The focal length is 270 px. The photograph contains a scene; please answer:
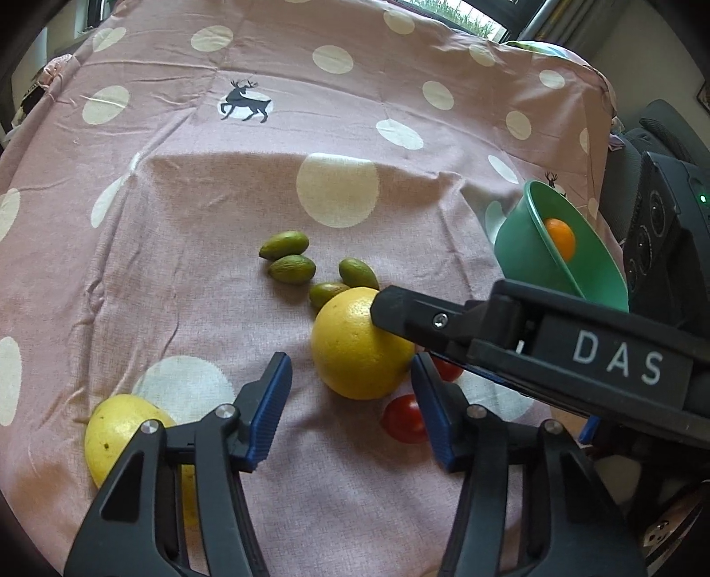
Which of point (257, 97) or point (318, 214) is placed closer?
point (318, 214)

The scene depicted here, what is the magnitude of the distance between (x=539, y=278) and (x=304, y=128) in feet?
0.88

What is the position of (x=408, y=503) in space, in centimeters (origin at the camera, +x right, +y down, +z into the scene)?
(2.7, 11.0, 10.7)

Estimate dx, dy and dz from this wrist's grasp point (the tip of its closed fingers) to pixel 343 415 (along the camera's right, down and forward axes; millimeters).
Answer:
(-6, 33, 7)

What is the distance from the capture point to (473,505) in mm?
41

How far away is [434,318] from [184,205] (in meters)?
0.17

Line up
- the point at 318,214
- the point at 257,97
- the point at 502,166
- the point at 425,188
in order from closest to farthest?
the point at 318,214 < the point at 425,188 < the point at 257,97 < the point at 502,166

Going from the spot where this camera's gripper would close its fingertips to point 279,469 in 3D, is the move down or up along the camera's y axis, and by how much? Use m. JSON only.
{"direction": "down", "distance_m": 0.056}

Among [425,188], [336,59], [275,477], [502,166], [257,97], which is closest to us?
[275,477]

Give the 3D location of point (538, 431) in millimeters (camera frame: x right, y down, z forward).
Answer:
(57, 44, 62)

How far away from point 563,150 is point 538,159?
0.259 ft

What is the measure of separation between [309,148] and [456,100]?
362 millimetres

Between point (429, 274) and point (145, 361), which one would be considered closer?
point (145, 361)

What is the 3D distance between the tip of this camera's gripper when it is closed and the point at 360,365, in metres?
0.03

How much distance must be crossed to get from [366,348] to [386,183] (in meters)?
0.16

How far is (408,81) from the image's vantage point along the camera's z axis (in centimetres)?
36.2

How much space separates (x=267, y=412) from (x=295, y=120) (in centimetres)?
29.3

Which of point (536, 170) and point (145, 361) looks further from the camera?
point (536, 170)

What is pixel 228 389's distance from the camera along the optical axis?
0.414ft

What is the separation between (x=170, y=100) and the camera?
8.26 inches

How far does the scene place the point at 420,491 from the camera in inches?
4.55

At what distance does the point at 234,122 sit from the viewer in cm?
22.2

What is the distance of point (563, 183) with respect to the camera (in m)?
0.44

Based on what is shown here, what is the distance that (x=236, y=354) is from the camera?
0.14 m

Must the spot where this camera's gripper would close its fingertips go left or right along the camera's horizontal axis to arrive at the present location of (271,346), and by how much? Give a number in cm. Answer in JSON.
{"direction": "left", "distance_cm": 4.7}

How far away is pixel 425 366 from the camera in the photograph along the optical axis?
10.0 centimetres

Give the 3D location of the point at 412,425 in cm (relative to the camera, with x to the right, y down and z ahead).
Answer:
(3.0, 7.0, 12.7)
